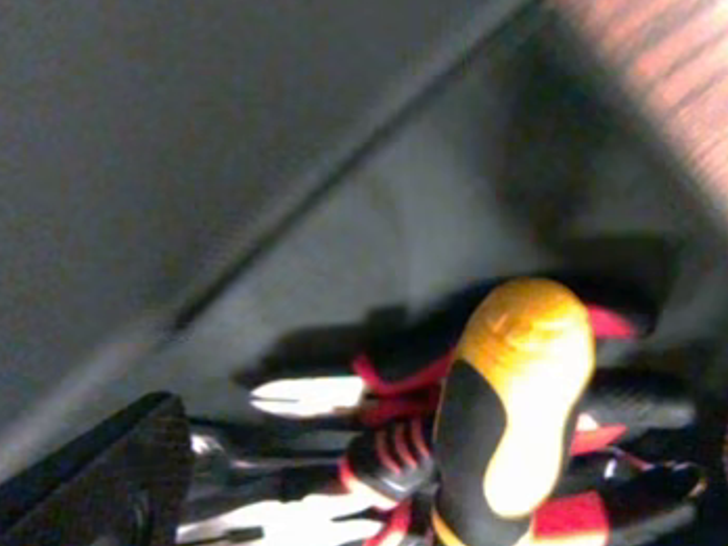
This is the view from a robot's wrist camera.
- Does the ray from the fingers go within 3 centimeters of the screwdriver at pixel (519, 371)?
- yes
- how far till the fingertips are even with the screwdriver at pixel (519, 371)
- 2.9 centimeters
